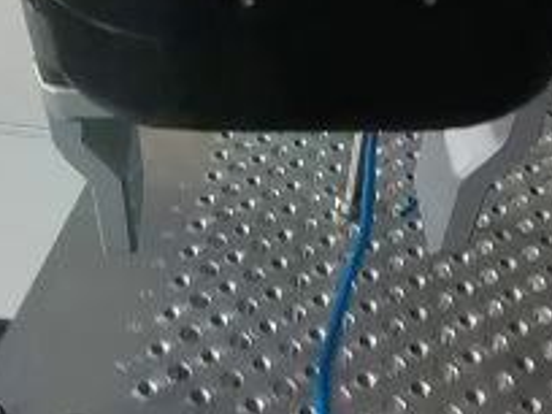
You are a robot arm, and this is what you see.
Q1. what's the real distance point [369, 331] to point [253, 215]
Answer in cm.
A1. It's about 8.7 centimeters.

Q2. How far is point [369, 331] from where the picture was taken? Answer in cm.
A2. I'd say 34.1 centimeters.

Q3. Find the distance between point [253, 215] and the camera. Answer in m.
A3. Approximately 0.396 meters.

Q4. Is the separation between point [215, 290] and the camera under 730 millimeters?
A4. yes

